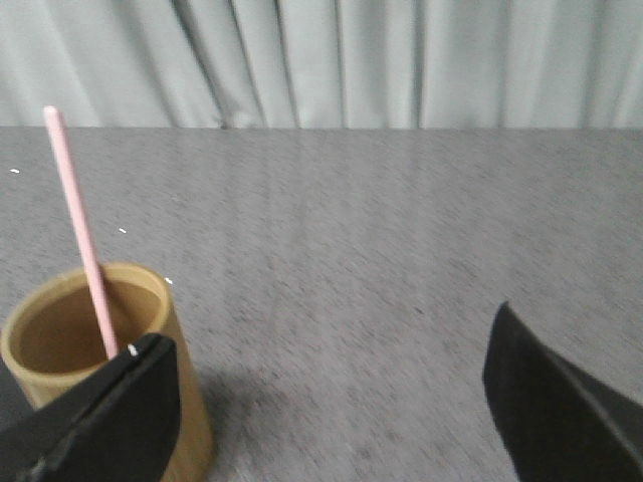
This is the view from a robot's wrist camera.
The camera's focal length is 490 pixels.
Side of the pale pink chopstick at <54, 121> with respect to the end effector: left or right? Left
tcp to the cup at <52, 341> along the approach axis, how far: 14 centimetres
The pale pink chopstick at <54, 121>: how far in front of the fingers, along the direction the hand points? 17 centimetres
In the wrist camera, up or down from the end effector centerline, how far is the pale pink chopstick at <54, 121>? 3 centimetres up
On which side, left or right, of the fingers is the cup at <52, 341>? Left
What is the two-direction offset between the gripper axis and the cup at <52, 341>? 15 centimetres left, then 8 centimetres down
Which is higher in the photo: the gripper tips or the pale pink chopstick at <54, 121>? The pale pink chopstick at <54, 121>
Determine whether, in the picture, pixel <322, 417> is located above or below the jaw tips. Below
